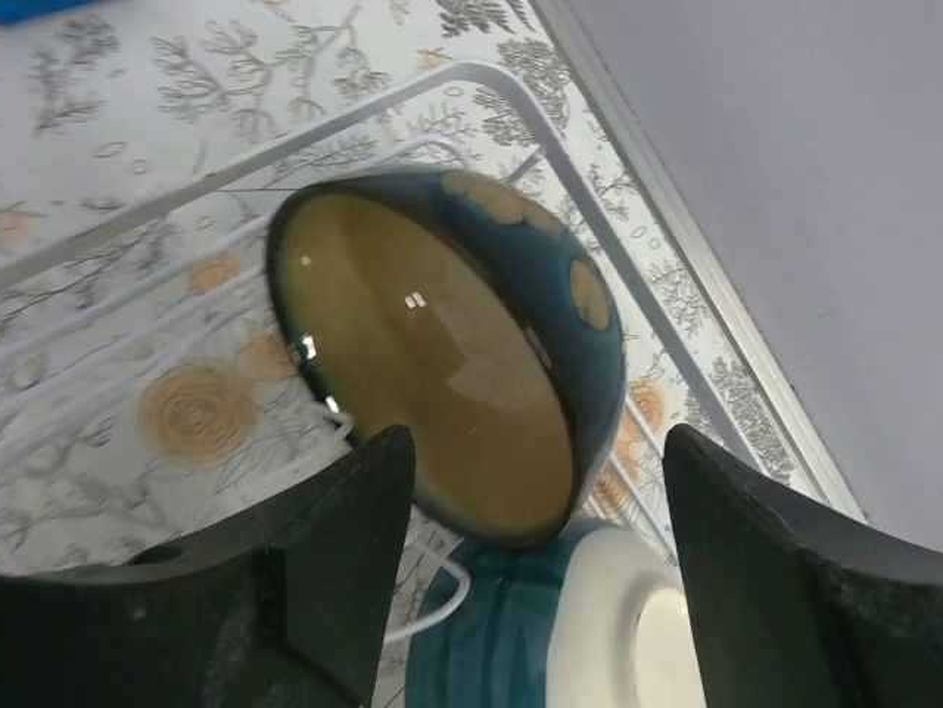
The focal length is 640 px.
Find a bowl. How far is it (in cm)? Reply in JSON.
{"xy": [445, 310], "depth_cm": 21.6}
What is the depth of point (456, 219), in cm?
14.6
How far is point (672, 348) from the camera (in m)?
0.35
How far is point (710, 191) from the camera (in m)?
0.39
